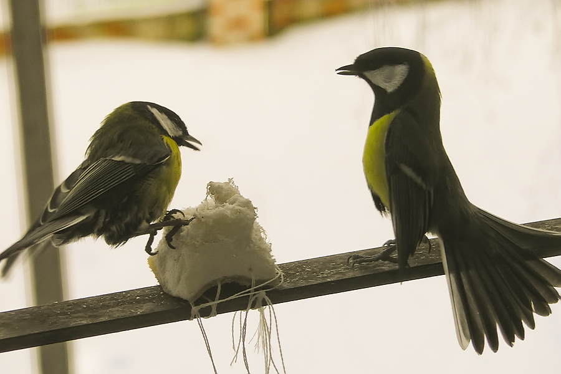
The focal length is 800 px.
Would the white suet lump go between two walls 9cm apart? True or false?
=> True.
